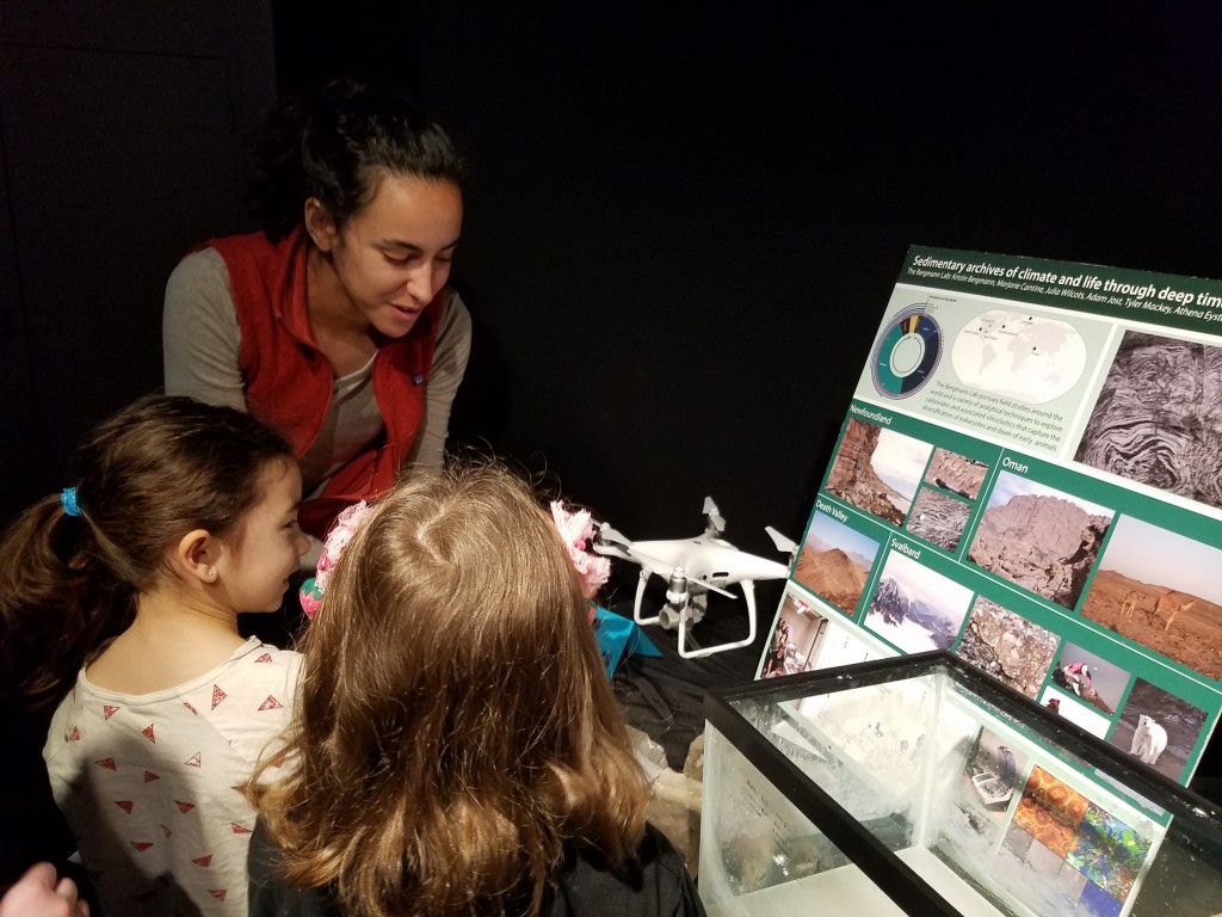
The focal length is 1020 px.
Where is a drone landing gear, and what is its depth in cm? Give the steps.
Pixel: (690, 613)
Edge pixels: (637, 596), (754, 633)
Size in pixels = √((754 − 637)² + (633 − 596)²) = 123 px
Real size ≈ 15.3 cm
Distance from the camera = focal length × real size ÷ size in pixels = 1020 × 15.3 ÷ 123 = 126.9 cm
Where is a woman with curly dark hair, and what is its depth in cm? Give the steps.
Pixel: (335, 297)
Edge pixels: (309, 558), (360, 85)
Size in pixels = √((360 − 309)² + (558 − 85)²) = 476 px
Real size ≈ 49.5 cm
Distance from the camera = focal length × real size ÷ size in pixels = 1020 × 49.5 ÷ 476 = 106.1 cm
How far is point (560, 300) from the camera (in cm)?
143.1
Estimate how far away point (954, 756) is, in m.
0.866
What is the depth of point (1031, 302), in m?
0.926
